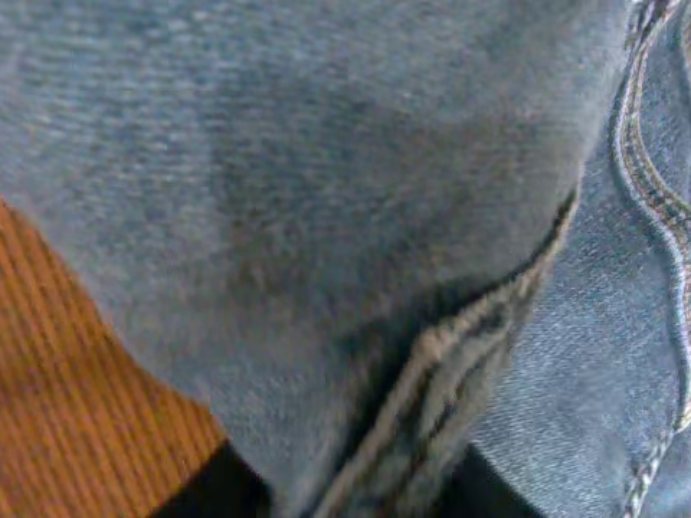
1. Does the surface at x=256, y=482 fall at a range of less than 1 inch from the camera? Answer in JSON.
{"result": false}
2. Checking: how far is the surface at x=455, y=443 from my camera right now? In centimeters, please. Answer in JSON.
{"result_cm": 6.9}
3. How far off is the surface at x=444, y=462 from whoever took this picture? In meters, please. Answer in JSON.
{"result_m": 0.066}
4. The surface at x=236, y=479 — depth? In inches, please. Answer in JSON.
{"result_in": 2.5}
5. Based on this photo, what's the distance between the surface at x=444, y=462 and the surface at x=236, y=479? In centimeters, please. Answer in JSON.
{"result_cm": 2.9}
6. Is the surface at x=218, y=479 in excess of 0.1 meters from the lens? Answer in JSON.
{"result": false}
